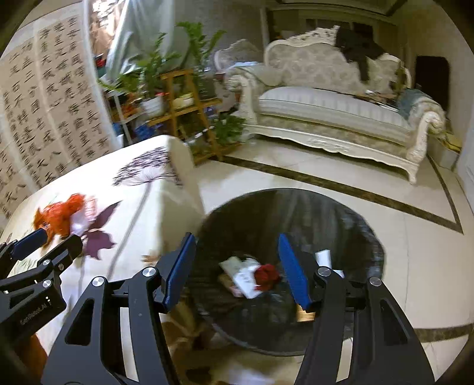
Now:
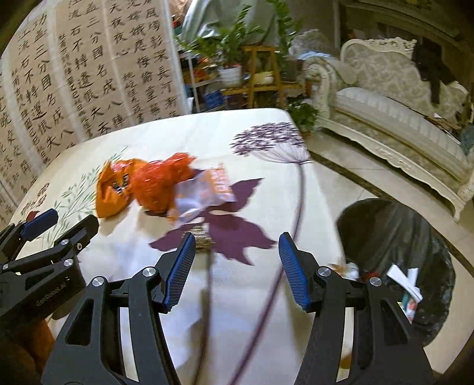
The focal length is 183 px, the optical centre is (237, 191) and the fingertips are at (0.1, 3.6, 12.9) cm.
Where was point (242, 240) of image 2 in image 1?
[99, 245]
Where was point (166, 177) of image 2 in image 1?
[66, 212]
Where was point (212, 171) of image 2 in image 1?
[87, 202]
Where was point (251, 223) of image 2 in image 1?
[106, 233]
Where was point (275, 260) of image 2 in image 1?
[112, 255]
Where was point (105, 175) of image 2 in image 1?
[36, 218]
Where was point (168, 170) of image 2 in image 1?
[67, 207]
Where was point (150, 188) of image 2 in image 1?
[55, 221]
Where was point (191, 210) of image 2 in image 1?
[77, 231]
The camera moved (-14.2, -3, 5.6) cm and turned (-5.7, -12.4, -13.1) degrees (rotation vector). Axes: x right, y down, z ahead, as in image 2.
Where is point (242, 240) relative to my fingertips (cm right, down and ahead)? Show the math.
Match in image 1: (99, 245)
Lens distortion: too large to triangulate
Estimated depth ≈ 15.3 cm
Right of the camera = (x - centre x) × depth / focal length = (242 - 237) × 15.3 / 183 = 0.4 cm
Down from the camera = (y - centre y) × depth / focal length = (240 - 191) × 15.3 / 183 = 4.1 cm
Offset = (right, down, depth) - fingertips = (0.4, 4.1, 15.3) - (0.1, 3.6, 12.9) = (0.3, 0.5, 2.4) cm
Between the fingers? no
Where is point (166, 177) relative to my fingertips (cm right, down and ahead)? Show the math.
Match in image 1: (66, 212)
Lens distortion: too large to triangulate
Estimated depth ≈ 17.2 cm
Right of the camera ≈ -7.0 cm
Down from the camera ≈ -1.4 cm
Offset = (right, down, depth) - fingertips = (-7.0, -1.4, 17.2) - (0.1, 3.6, 12.9) = (-7.1, -5.0, 4.3) cm
Between the fingers? no
